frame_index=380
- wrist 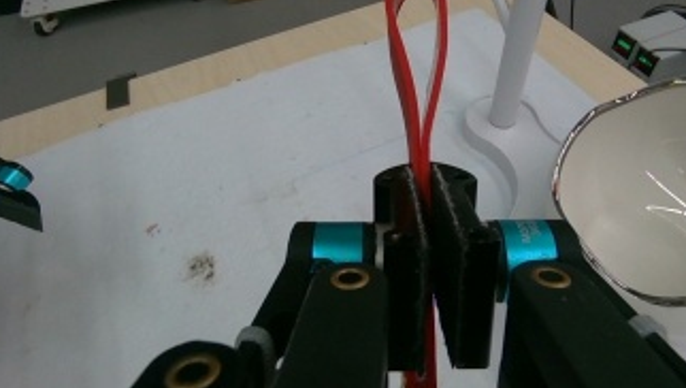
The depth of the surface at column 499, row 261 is 7.7 cm.
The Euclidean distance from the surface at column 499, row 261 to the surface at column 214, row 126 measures 35.4 cm.
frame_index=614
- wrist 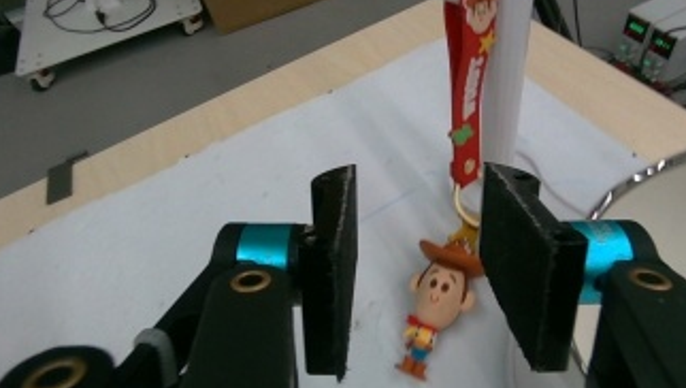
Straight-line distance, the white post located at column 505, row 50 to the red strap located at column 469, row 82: 2.1 cm.
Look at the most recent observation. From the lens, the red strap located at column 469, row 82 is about 21.0 cm away.
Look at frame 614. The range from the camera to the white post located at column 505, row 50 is 20.4 cm.
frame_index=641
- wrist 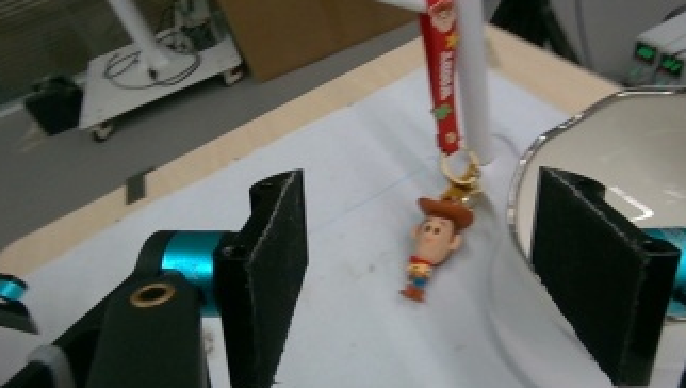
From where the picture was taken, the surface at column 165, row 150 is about 174.6 cm away.
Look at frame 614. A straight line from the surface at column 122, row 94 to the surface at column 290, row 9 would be 68.2 cm long.
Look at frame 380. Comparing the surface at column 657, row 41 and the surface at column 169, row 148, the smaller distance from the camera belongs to the surface at column 169, row 148.
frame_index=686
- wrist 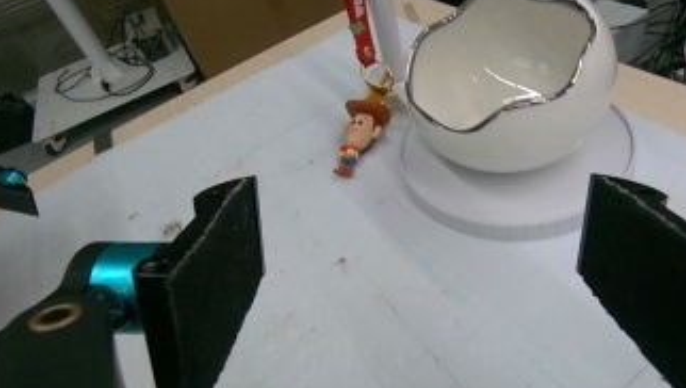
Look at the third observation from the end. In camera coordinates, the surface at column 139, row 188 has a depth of 36.5 cm.
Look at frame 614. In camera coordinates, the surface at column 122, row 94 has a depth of 162.7 cm.
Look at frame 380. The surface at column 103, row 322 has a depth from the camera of 29.4 cm.
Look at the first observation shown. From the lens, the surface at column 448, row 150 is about 35.6 cm away.
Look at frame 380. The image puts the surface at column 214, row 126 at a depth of 39.7 cm.
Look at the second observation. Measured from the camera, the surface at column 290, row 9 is 177.7 cm away.
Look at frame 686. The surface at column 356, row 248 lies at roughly 32.2 cm from the camera.
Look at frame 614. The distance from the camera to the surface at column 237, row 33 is 174.6 cm.
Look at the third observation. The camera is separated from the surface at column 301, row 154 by 44.3 cm.
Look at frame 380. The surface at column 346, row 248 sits 8.8 cm from the camera.
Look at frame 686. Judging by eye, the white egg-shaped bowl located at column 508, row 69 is 33.9 cm from the camera.
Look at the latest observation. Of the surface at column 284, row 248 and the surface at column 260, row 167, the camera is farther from the surface at column 260, row 167.
